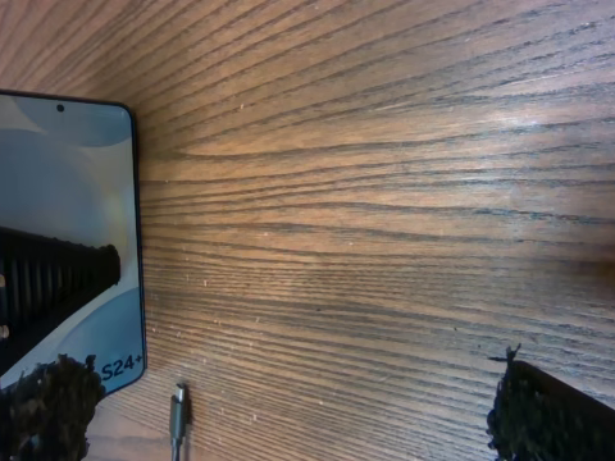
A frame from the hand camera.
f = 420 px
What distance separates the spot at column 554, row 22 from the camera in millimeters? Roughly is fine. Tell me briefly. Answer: 115mm or so.
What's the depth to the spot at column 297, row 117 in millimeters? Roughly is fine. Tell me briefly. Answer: It's roughly 165mm from the lens.
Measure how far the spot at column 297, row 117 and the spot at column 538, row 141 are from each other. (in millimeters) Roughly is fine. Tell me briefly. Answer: About 85mm apart.
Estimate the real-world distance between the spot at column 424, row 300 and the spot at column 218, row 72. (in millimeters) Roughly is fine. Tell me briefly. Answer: I get 130mm.
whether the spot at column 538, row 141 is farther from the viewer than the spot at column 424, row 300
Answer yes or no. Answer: no
